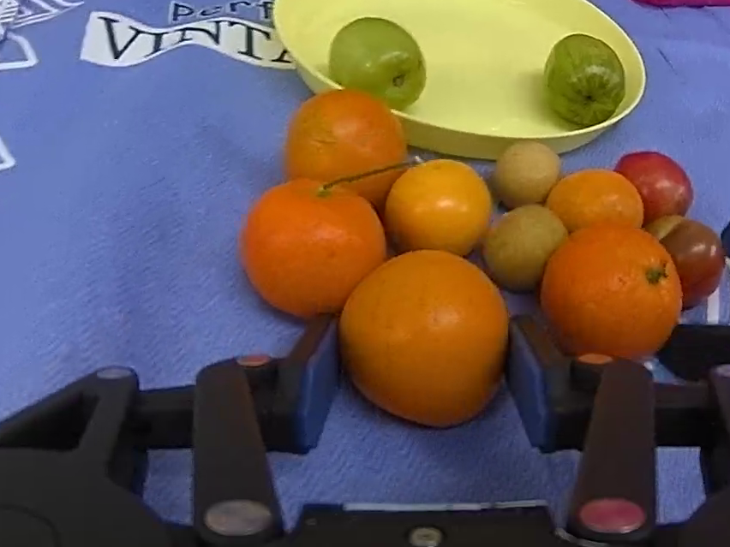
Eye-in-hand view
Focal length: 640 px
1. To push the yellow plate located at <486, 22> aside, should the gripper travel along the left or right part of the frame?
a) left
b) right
b) right
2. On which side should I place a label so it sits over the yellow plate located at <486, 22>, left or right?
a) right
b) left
a) right
